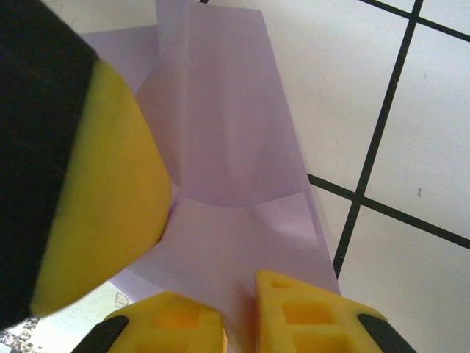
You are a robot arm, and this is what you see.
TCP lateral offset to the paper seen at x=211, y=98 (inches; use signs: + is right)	-0.5
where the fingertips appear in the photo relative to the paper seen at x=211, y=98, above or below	below
